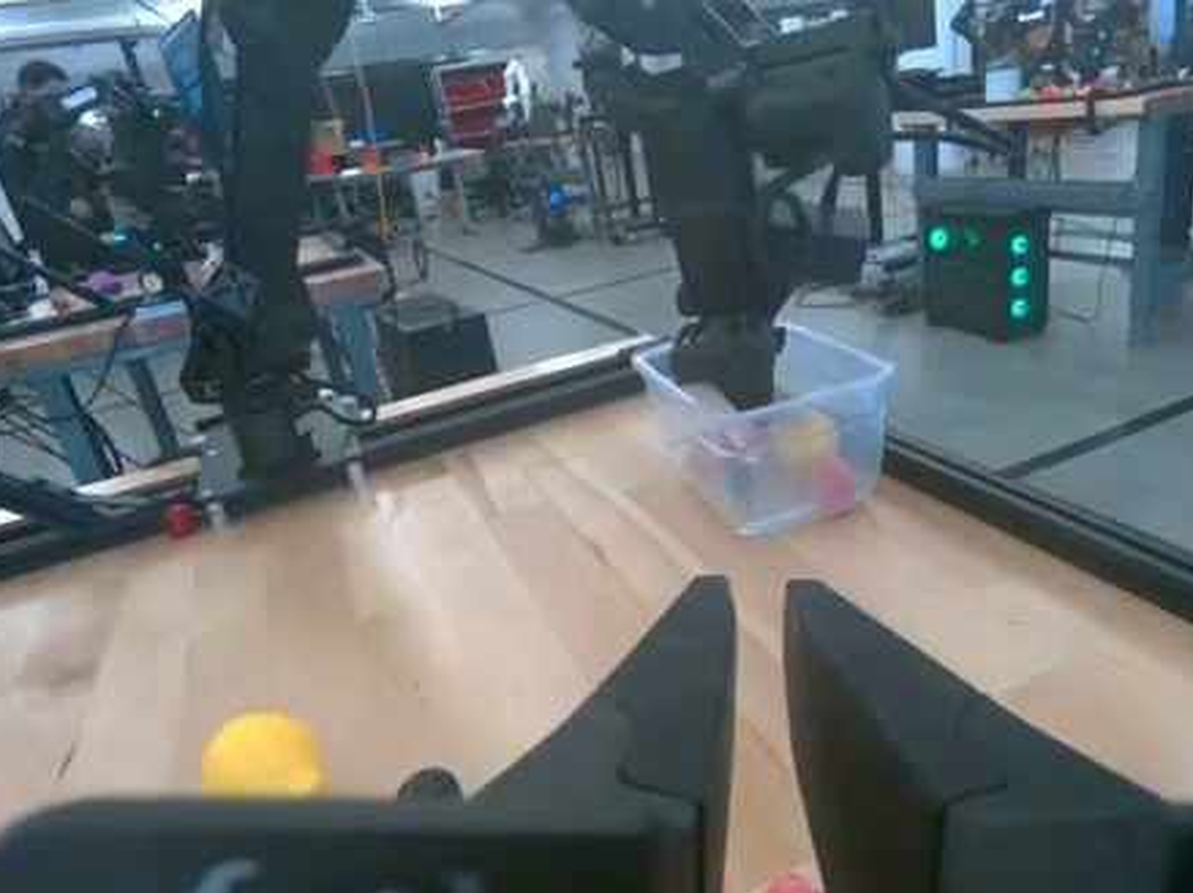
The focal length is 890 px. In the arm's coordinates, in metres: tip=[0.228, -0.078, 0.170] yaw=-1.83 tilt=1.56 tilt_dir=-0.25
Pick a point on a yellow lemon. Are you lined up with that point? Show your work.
Yellow lemon: at (260, 758)
Where the gripper would land if lowered vertically: below the picture
Gap right in the picture ≈ -0.216 m
Gap up in the picture ≈ 0.203 m
Picture right, in the arm's axes = (cos(yaw), sin(yaw)) = (cos(-1.83), sin(-1.83)) = (-0.256, -0.967)
Picture up, in the arm's axes = (-sin(yaw), cos(yaw)) = (0.967, -0.256)
Move = gap right × picture right + gap up × picture up = -0.216 × (-0.256, -0.967) + 0.203 × (0.967, -0.256) = (0.252, 0.157) m
New position = tip + move = (0.228, -0.078) + (0.252, 0.157) = (0.480, 0.079) m
Length of the move = √(0.252² + 0.157²) = 0.297 m
Lined up (within 0.02 m)? 0.297 ≥ 0.02, so no
